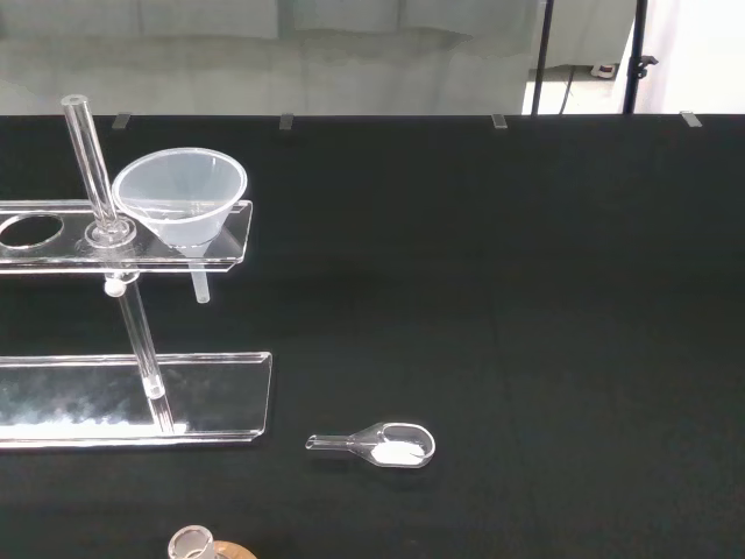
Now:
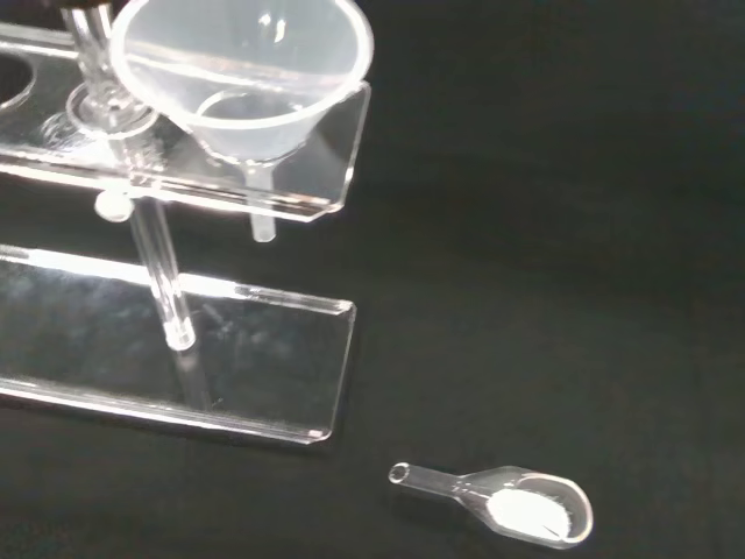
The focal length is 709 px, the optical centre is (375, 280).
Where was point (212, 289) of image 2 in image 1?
[173, 359]
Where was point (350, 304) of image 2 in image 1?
[268, 353]
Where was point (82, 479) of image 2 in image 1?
[100, 484]
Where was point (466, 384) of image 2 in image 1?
[351, 389]
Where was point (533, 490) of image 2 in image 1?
[399, 439]
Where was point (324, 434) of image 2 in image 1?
[260, 431]
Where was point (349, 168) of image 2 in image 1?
[245, 243]
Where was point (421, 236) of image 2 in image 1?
[312, 307]
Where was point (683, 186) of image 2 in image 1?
[484, 252]
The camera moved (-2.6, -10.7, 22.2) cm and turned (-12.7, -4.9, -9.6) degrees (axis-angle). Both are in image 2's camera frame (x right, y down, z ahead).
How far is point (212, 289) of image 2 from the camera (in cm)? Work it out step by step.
Match in image 1: (173, 359)
Lens distortion: small
With the camera's turn undone = (173, 359) rotated by (12.7, 4.9, 9.6) degrees = (239, 173)
Shift in y = 173 - 289 = -116 px
Pixels from centre = 173 - 280 = -107 px
Depth = (focal length * move down - pixels from centre * move ahead) / shift = (709 * (-10.7) - (-107) * 22.2) / (-116) = (-7586.3 - (-2375.4)) / (-116) = -5210.9 / (-116) = 44.9 cm
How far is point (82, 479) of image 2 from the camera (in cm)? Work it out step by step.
Match in image 1: (100, 484)
Lens distortion: small
With the camera's turn undone = (100, 484) rotated by (12.7, 4.9, 9.6) degrees = (159, 278)
Shift in y = 278 - 479 = -201 px
Pixels from centre = 278 - 280 = -2 px
Depth = (focal length * move down - pixels from centre * move ahead) / shift = (709 * (-10.7) - (-2) * 22.2) / (-201) = (-7586.3 - (-44.4)) / (-201) = -7541.9 / (-201) = 37.5 cm
